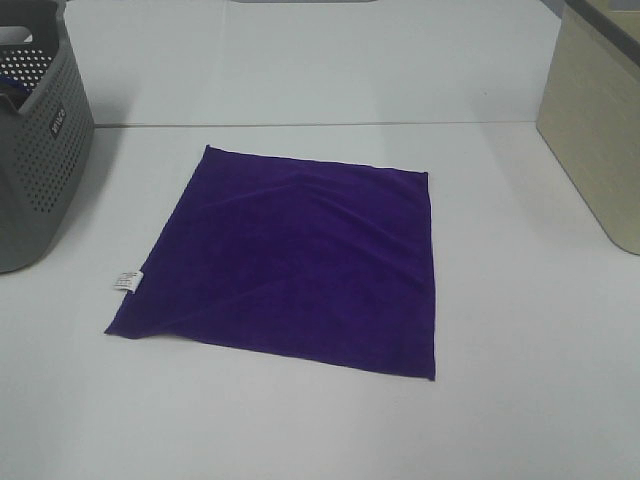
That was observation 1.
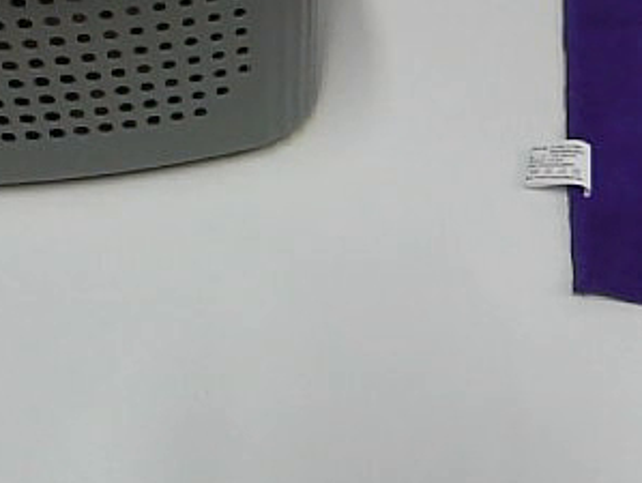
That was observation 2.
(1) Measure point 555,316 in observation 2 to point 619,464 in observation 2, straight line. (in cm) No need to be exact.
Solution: 7
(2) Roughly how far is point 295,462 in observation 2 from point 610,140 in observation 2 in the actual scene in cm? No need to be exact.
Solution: 22
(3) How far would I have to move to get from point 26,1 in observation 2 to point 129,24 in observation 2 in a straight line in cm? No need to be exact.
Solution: 4
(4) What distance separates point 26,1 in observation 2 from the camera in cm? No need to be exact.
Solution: 40
